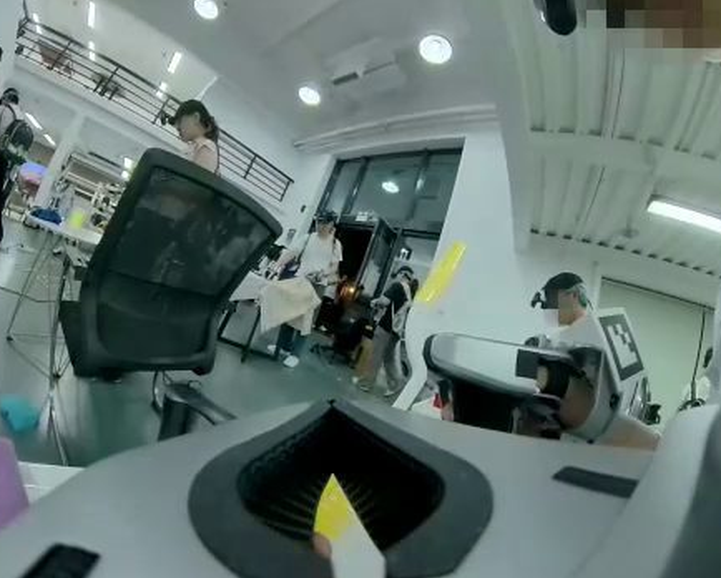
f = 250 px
[INFO] camera-nearest of the surface at (424,181) and the surface at (451,414): surface at (451,414)
[INFO] true distance the surface at (329,75) to the surface at (424,181) (m): 3.00
[INFO] further back: the surface at (289,100) or the surface at (461,195): surface at (289,100)
[INFO] farther from viewpoint the surface at (329,75) vs the surface at (411,153): surface at (411,153)
